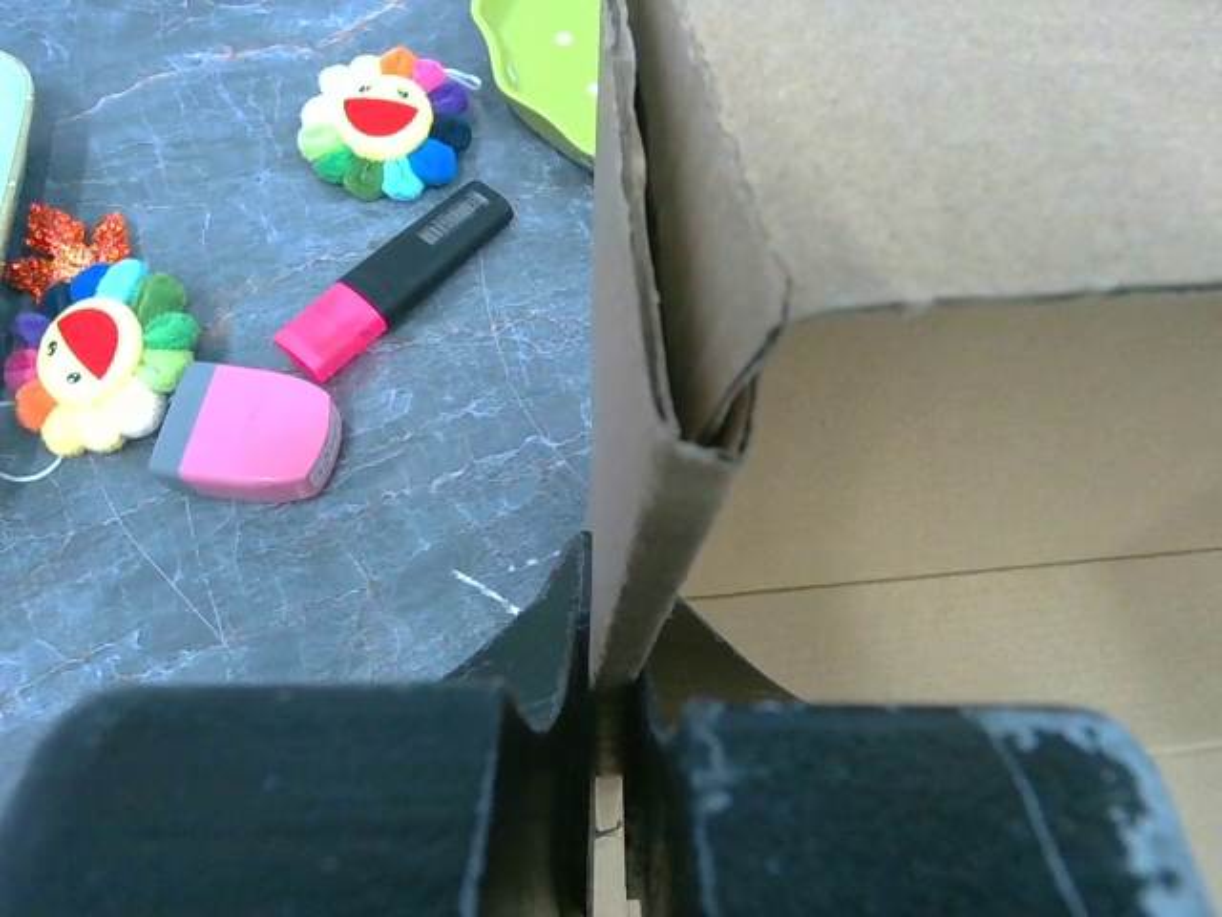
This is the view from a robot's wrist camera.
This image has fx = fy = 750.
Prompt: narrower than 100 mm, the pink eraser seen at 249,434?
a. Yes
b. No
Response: a

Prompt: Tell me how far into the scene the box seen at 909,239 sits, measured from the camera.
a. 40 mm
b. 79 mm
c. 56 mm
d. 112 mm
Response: c

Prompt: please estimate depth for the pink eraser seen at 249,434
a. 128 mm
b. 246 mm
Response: b

